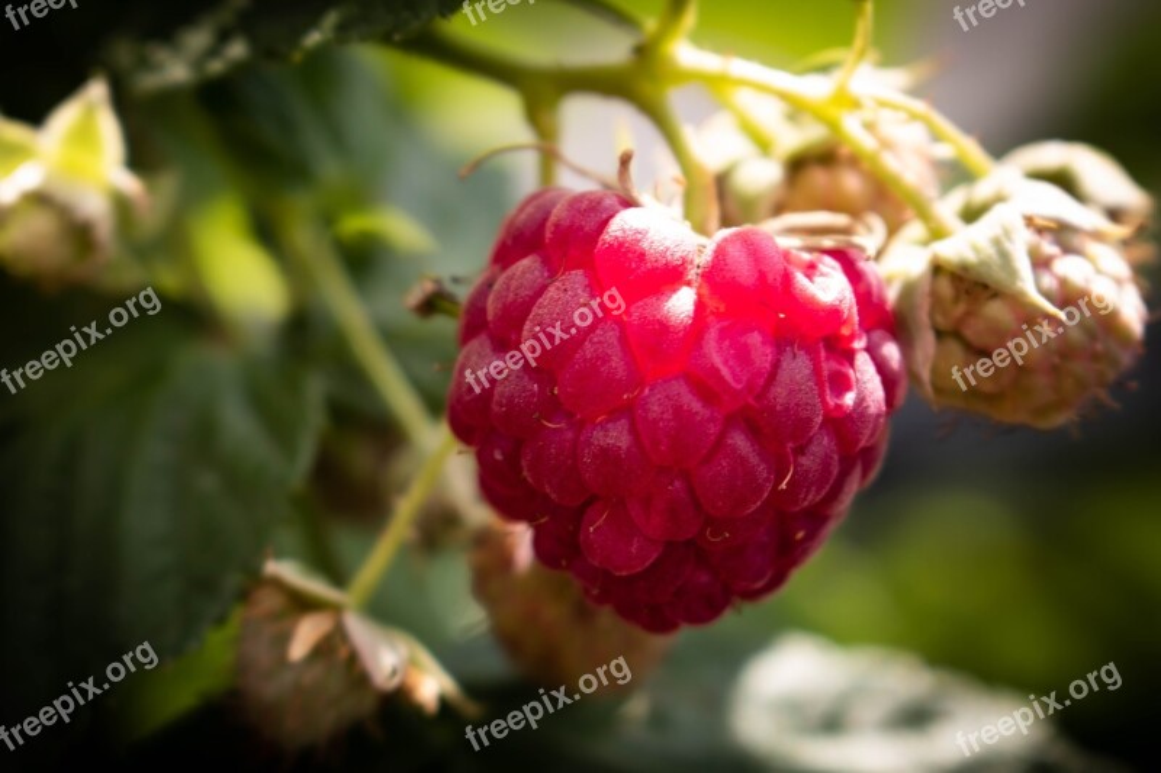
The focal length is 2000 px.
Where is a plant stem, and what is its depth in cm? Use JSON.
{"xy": [356, 327], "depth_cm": 12.0}
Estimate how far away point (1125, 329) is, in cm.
9.2
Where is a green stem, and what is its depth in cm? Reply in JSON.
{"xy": [726, 79], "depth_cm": 9.6}
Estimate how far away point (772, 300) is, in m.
0.085
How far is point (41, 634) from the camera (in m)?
0.105
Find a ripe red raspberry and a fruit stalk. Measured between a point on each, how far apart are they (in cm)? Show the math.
Ripe red raspberry: at (671, 398), depth ~ 8.4 cm
Fruit stalk: at (399, 524), depth ~ 10.3 cm
Offset across the image ~ 1.5 cm
Depth offset = 10.3 - 8.4 = 1.9 cm
Distance = sqrt(offset across the image**2 + depth offset**2) = sqrt(1.5**2 + 1.9**2) = 2.4 cm
